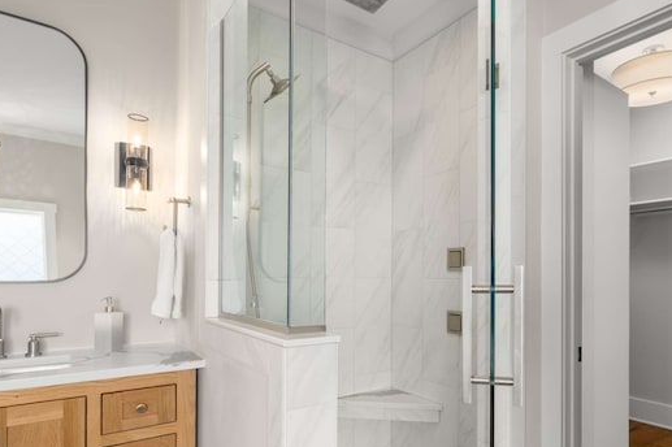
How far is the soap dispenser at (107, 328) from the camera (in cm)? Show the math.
Edges: (109, 296), (109, 353)
Physical size ~ 25.2 cm
Size in the image = 353 - 296 = 57 px
Focal length ~ 420 px
Depth = focal length * physical size / size in the image = 420 * 25.2 / 57 = 185.7 cm
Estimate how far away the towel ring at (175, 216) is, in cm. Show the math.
Edges: (172, 197), (176, 232)
Physical size ~ 16.1 cm
Size in the image = sqrt((176 - 172)**2 + (232 - 197)**2) = 35 px
Depth = focal length * physical size / size in the image = 420 * 16.1 / 35 = 193.2 cm
